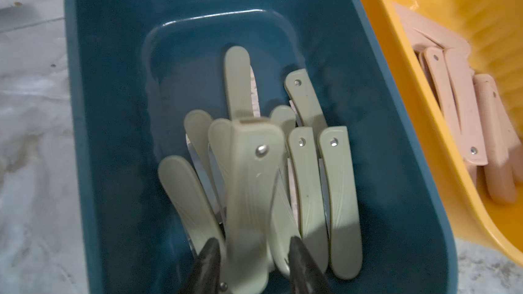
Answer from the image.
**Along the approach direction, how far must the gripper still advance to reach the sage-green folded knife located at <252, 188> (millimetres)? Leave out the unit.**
19

